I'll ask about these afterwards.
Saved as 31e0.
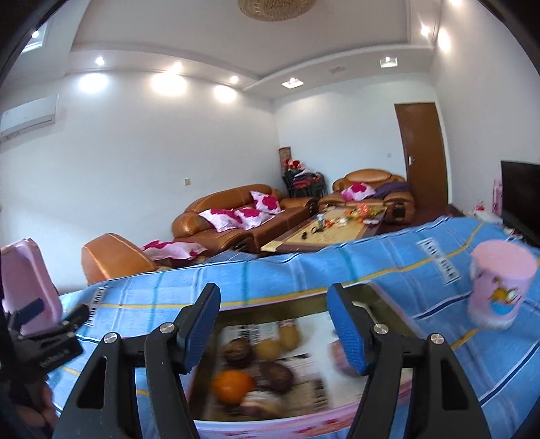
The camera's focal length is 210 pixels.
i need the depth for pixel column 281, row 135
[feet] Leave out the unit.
13.9

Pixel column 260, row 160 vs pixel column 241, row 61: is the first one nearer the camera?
No.

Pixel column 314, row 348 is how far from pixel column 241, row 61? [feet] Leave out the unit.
11.9

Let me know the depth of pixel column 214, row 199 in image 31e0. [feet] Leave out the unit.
8.6

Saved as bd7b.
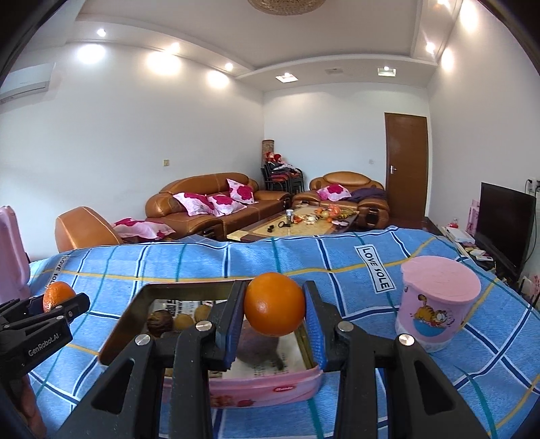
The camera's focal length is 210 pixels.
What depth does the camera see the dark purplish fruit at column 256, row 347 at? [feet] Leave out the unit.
0.5

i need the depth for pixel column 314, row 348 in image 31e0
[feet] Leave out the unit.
0.7

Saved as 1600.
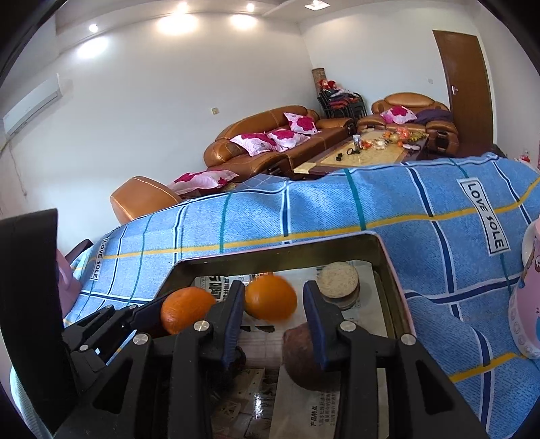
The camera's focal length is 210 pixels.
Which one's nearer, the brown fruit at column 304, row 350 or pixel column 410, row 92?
brown fruit at column 304, row 350

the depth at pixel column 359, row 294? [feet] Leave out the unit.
0.5

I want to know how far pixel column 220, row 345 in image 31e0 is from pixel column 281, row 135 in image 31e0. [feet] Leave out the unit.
15.2

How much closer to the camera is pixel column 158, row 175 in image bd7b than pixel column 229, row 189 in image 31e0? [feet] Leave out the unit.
2.1

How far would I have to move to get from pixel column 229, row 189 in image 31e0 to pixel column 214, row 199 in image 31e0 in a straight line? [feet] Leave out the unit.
1.3

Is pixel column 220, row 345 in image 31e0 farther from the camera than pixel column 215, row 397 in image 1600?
Yes.

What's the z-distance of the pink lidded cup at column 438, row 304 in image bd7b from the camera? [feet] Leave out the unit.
0.5

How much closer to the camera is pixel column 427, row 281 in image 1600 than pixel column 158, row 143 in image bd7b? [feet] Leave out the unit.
6.8

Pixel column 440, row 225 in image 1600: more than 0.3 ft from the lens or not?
Yes.

